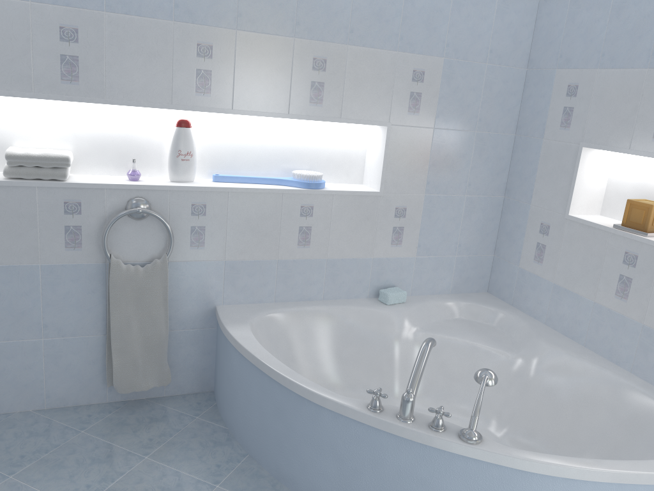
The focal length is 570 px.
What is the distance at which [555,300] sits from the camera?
2.75m

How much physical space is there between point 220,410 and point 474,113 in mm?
1903

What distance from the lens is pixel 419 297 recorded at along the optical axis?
303 centimetres

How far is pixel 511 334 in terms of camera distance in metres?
2.85

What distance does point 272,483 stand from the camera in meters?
2.16

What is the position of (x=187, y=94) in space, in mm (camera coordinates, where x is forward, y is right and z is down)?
(2342, -577, -625)

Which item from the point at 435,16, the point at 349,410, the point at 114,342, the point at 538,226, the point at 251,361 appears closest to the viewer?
the point at 349,410

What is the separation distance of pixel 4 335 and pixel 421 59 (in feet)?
7.22

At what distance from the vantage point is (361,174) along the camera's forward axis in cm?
295

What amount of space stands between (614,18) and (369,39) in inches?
41.2

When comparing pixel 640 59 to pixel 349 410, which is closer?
pixel 349 410

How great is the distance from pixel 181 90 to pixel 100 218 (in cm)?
63

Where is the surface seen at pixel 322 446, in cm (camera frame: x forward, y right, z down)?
(200, -2, 71)

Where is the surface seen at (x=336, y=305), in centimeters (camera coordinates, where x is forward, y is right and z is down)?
(280, 5, 30)

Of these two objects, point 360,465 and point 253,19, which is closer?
point 360,465

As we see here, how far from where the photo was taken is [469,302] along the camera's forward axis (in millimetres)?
3049

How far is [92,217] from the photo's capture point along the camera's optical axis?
234 centimetres

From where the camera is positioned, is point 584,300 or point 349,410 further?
point 584,300

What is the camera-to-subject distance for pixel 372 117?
2.67 m

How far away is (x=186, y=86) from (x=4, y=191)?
81 cm

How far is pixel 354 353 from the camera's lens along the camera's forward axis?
2765 millimetres

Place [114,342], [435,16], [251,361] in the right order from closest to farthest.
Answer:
[251,361] < [114,342] < [435,16]

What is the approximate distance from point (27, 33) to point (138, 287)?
106cm
